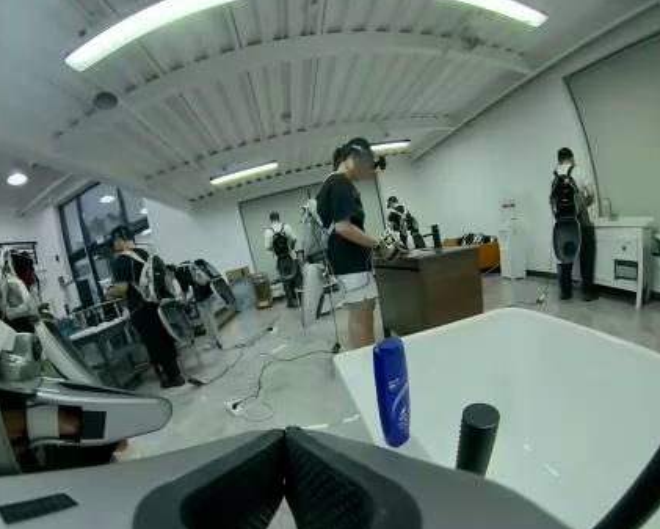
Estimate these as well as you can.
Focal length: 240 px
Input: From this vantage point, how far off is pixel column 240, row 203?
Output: about 4.47 m
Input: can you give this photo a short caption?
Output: people with backpacks working in a bright workshop
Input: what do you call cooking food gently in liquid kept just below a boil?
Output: simmering
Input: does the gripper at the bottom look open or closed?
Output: looks closed
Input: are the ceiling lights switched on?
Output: yes, they're on
